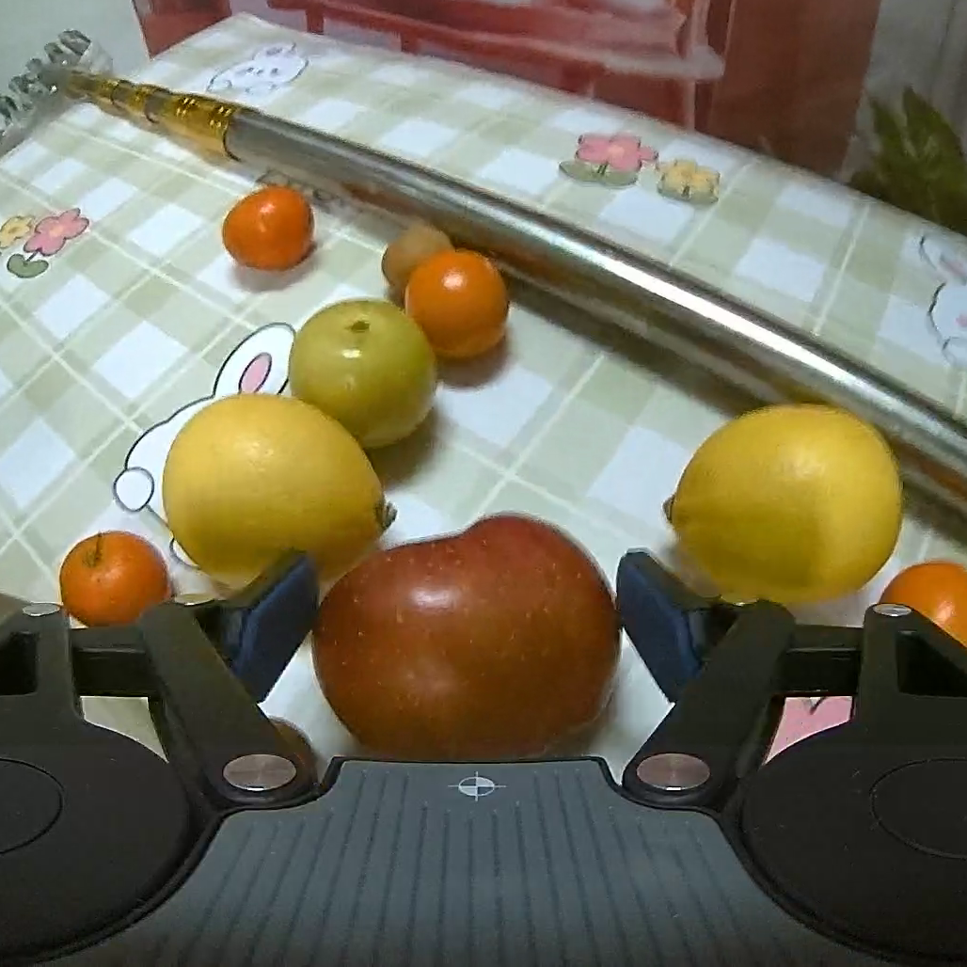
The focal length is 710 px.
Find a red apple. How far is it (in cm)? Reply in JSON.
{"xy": [467, 639], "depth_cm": 11.9}
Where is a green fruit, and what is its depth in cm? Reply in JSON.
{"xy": [363, 370], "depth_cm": 20.6}
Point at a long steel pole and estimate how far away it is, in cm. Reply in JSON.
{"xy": [596, 270], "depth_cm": 24.6}
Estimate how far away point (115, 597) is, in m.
0.179
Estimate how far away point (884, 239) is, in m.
0.291
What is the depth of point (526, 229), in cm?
26.0
